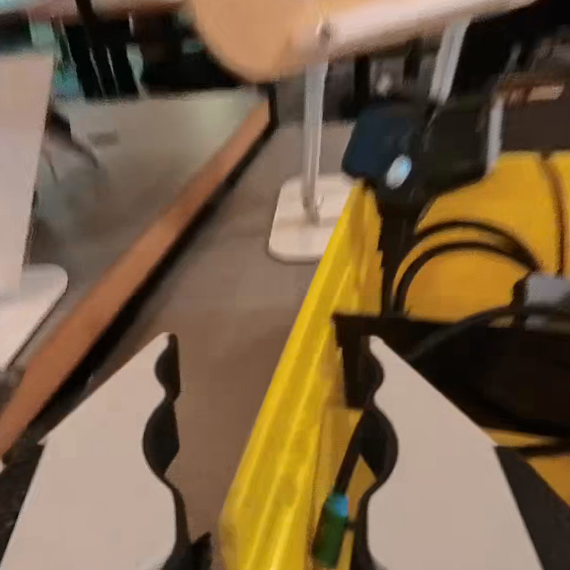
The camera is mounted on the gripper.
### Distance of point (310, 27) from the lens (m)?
0.370 metres.

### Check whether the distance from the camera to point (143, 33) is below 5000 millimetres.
Yes.

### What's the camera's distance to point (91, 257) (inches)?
15.9 inches.

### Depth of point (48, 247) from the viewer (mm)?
429 millimetres.

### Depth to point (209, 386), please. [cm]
33.5 centimetres.

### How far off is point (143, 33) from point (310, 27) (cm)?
191.3 centimetres.

